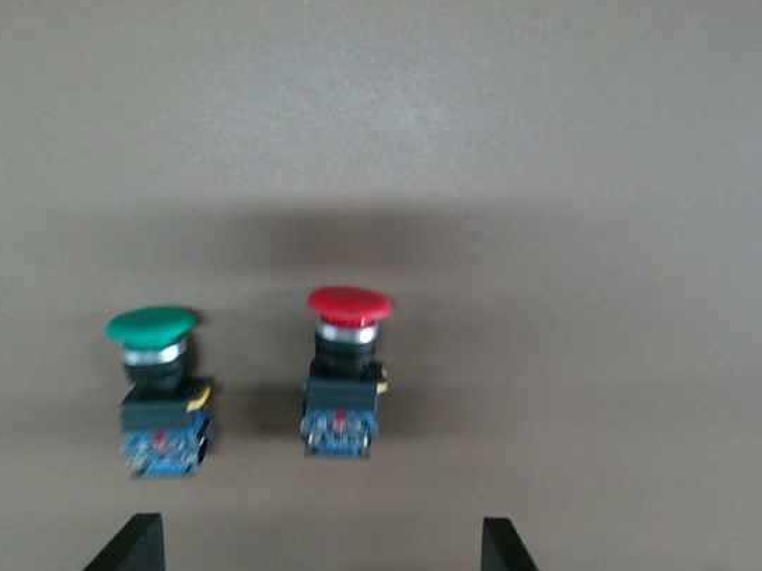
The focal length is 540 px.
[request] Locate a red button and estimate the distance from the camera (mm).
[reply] column 349, row 367, 252 millimeters
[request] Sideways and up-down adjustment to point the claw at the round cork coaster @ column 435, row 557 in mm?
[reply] no round cork coaster in view
